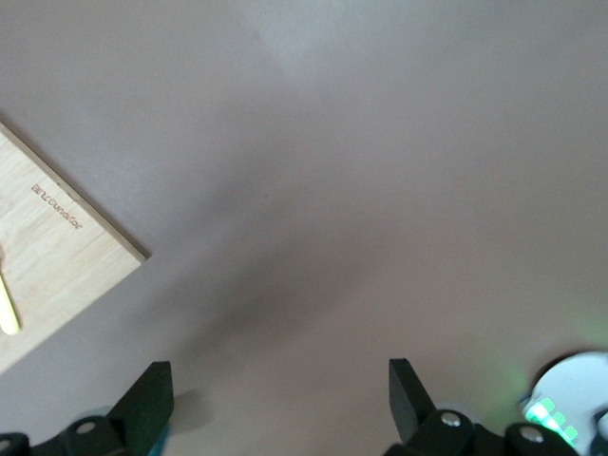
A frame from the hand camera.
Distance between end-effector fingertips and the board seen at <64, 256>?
43.5 cm.
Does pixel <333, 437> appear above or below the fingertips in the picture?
Below.
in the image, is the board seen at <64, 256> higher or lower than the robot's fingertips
Higher.
